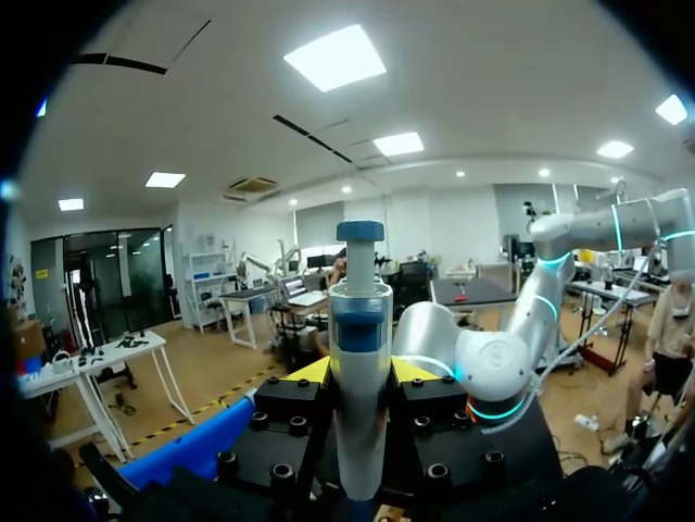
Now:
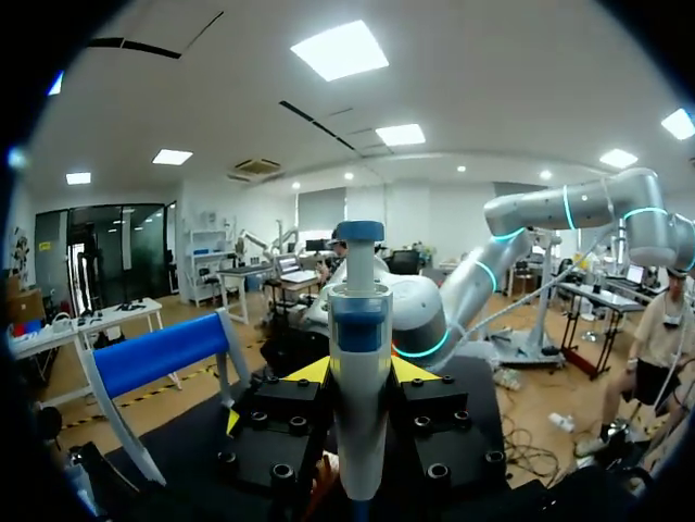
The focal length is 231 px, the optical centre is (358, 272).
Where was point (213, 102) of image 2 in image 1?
[204, 120]
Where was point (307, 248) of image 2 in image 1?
[309, 265]
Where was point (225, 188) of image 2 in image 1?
[221, 209]
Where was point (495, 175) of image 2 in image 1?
[494, 177]
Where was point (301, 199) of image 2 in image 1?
[299, 216]
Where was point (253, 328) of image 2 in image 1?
[262, 354]
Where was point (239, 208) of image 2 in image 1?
[237, 229]
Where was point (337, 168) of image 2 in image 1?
[334, 181]
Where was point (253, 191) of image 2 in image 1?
[250, 211]
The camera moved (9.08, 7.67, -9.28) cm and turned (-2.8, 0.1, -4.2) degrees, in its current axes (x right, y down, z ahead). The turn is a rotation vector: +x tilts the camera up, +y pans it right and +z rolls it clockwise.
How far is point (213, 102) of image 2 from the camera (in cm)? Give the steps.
Same point in image 1: (204, 120)
Lens distortion: too large to triangulate
Estimated depth ≈ 149.3 cm
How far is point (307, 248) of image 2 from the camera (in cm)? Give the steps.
Same point in image 1: (309, 265)
Lens distortion: small
With the camera's turn undone = (309, 265) rotated by (2.8, -0.1, 4.2) degrees = (309, 250)
Disparity in x = 309 - 307 = 2 px, too small to triangulate
Estimated depth ≈ 619.4 cm
